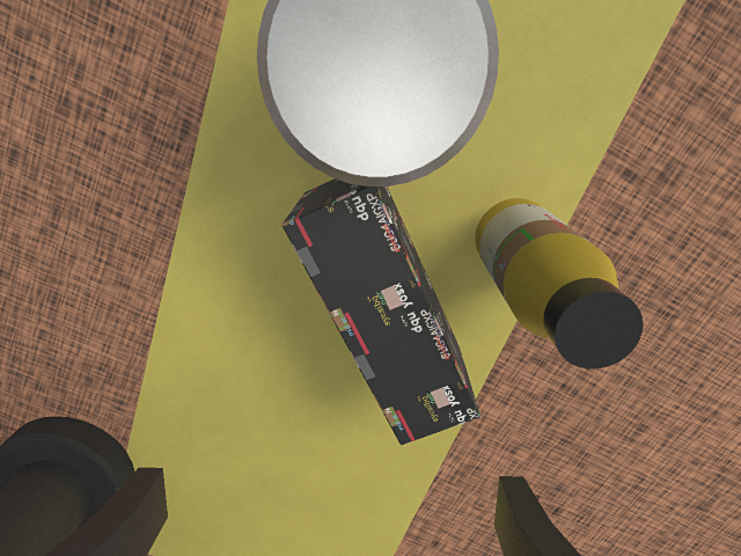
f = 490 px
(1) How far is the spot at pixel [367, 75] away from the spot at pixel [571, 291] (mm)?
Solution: 100 mm
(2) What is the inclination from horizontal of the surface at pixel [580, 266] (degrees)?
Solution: 69 degrees
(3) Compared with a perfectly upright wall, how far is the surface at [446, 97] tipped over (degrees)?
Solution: 90 degrees
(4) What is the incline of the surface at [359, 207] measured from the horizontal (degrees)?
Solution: 0 degrees
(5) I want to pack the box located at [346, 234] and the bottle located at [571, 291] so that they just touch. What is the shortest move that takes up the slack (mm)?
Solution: 31 mm
